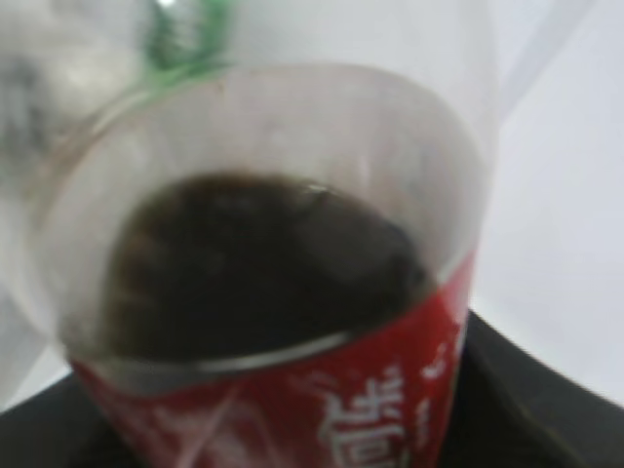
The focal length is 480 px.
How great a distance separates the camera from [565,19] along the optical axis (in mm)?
324

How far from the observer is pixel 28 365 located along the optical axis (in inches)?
9.63

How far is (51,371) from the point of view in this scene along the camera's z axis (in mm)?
245

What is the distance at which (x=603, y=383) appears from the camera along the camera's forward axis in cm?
33.8

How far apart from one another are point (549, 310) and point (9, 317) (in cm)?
36.5

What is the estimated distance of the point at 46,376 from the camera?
0.797 ft

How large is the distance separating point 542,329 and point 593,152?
0.434 ft

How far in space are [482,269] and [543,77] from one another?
5.99 inches

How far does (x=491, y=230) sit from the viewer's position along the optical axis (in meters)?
0.378

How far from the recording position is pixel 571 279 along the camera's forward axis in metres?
0.370

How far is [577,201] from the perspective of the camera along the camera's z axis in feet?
1.138

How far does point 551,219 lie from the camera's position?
1.173 ft

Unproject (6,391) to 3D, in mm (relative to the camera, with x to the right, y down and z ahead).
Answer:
(-149, 85, 233)

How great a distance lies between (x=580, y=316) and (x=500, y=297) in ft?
0.221

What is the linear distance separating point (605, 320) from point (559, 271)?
0.173 feet

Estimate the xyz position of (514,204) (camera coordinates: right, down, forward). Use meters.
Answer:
(0.152, -0.009, 0.365)

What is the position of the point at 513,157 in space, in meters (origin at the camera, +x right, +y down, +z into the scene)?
(0.148, -0.044, 0.359)

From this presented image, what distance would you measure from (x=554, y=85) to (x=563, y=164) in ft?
0.184
